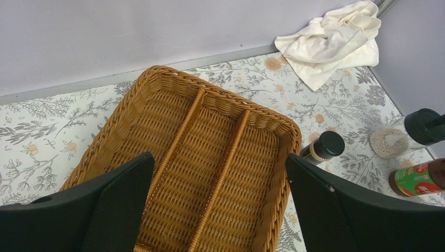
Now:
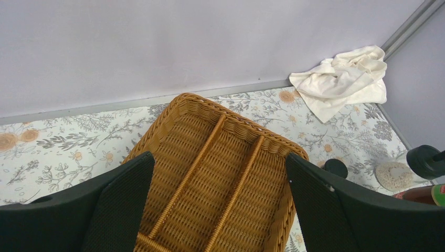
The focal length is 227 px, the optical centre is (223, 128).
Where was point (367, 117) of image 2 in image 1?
[359, 82]
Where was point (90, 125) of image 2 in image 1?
[44, 111]
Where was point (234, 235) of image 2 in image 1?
[223, 223]
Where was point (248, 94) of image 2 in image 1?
[230, 63]
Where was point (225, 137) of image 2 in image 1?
[206, 114]
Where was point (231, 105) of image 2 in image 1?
[211, 77]
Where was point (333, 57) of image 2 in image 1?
[322, 16]
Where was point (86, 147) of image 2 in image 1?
[42, 138]
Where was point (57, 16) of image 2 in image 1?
out of view
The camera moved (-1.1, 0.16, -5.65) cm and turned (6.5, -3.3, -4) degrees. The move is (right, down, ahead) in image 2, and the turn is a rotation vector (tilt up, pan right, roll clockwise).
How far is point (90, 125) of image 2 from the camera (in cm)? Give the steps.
Same point in image 1: (44, 111)
Lens distortion: small
Corrected for the turn = (44, 111) rotated by (-6.5, 3.3, 4) degrees = (66, 126)
Parallax in x = 66 - 90 = -24 px
Pixels from centre = 66 - 223 = -157 px
Depth = (focal length * move right - pixels from centre * move ahead) / parallax = (227 * (-1.1) - (-157) * (-5.65)) / (-24) = (-249.7 - 887.05) / (-24) = -1136.75 / (-24) = 47.4 cm
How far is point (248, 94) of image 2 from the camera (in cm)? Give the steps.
Same point in image 1: (230, 63)
Lens distortion: small
Corrected for the turn = (230, 63) rotated by (-6.5, 3.3, 4) degrees = (246, 91)
Parallax in y = 91 - 94 = -3 px, too small to triangulate
Depth by eye ≈ 57.2 cm
